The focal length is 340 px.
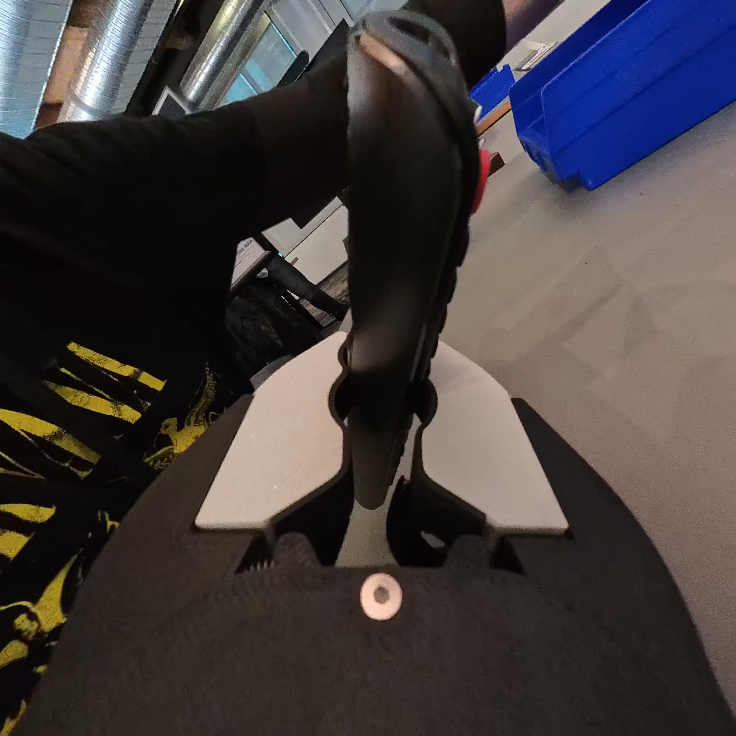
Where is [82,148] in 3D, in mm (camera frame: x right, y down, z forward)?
(-225, -174, 277)

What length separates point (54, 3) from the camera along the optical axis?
216.6 centimetres

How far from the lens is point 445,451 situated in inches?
3.05

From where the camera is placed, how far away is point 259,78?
14.264ft

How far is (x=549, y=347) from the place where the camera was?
209 mm

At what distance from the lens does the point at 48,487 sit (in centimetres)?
24.0

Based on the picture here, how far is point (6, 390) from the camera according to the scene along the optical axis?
0.238 meters

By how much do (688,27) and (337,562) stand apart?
0.430 meters

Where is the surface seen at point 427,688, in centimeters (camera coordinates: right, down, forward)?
(0.7, 3.9, 4.2)

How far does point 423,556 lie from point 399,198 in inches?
6.74

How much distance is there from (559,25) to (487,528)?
17.638ft

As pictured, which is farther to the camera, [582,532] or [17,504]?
[17,504]

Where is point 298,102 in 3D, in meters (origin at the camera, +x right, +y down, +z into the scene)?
(-0.061, -0.240, 0.305)

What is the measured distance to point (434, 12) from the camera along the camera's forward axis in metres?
0.332

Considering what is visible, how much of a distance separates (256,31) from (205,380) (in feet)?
17.986

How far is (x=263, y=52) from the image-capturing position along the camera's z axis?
4.160 metres

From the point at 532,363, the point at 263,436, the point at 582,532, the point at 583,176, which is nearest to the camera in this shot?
the point at 582,532

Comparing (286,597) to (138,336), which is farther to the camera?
(138,336)

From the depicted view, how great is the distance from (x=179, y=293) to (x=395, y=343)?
1.102 feet

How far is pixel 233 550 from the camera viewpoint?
0.060 meters

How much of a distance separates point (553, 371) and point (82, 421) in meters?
0.328

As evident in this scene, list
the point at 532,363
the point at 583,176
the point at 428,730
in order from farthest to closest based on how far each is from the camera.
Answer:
the point at 583,176 > the point at 532,363 > the point at 428,730
